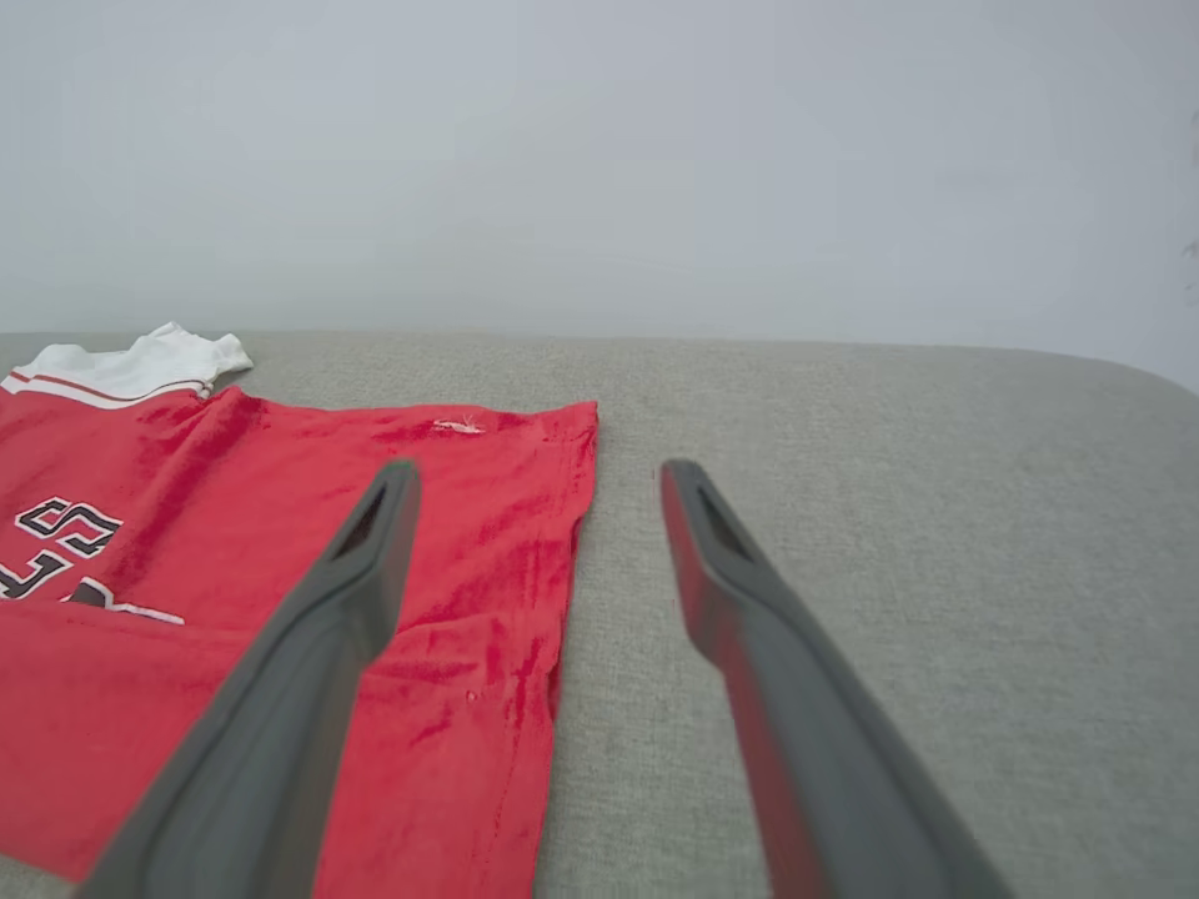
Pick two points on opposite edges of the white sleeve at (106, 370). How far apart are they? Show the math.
Real size ≈ 16.2 cm
Edges: (1, 384), (244, 352)
Size in the image = √((244 − 1)² + (384 − 352)²) = 245 px
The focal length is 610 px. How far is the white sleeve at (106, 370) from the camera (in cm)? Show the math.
Depth = focal length × real size ÷ size in the image = 610 × 16.2 ÷ 245 = 40.3 cm
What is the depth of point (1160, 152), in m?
0.44
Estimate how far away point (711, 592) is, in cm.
8.2
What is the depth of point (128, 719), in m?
0.21
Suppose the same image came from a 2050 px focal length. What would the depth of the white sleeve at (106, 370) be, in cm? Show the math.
Depth = focal length × real size ÷ size in the image = 2050 × 16.2 ÷ 245 = 135.6 cm
